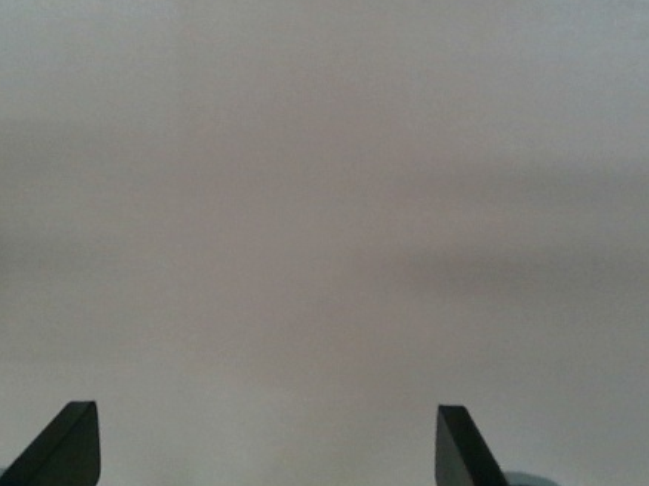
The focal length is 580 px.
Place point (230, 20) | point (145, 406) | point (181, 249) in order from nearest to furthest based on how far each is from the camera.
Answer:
point (230, 20) < point (181, 249) < point (145, 406)

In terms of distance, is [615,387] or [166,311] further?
[615,387]

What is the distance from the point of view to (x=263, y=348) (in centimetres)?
60.7

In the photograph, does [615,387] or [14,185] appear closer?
[14,185]

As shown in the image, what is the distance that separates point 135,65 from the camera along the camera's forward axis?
505 mm

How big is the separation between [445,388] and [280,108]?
1.132ft

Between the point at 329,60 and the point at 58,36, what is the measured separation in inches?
9.58

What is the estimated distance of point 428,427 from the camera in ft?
2.120

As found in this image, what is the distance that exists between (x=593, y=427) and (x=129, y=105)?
596mm

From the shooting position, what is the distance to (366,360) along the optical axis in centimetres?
61.5

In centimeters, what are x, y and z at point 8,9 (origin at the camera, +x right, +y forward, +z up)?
(-27.9, 48.5, 20.6)

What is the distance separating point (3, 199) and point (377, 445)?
1.537 feet

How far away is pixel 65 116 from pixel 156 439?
1.186ft

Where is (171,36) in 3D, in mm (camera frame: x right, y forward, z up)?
(-137, 498, 184)

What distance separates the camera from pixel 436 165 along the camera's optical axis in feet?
1.788

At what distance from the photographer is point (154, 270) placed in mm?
574

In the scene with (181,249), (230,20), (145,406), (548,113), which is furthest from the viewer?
(145,406)

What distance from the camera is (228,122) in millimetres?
525

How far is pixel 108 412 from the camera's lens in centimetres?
63.0

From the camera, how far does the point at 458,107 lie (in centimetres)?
52.7

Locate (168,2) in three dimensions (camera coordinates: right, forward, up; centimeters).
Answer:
(-13.7, 48.8, 21.1)

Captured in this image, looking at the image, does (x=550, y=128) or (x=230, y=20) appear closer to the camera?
(x=230, y=20)

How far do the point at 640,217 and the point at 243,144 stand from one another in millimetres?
395
